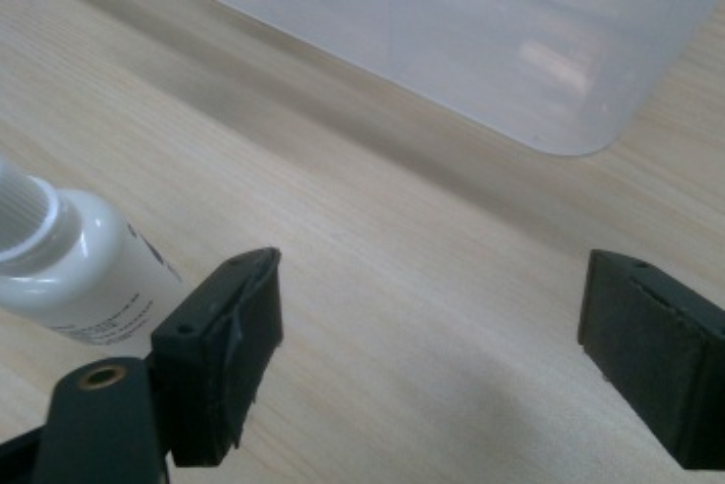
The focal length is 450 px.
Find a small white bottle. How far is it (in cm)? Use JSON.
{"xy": [72, 270], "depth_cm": 9.3}
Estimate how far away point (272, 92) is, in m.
0.185
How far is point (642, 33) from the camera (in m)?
0.206
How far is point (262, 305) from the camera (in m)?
0.086
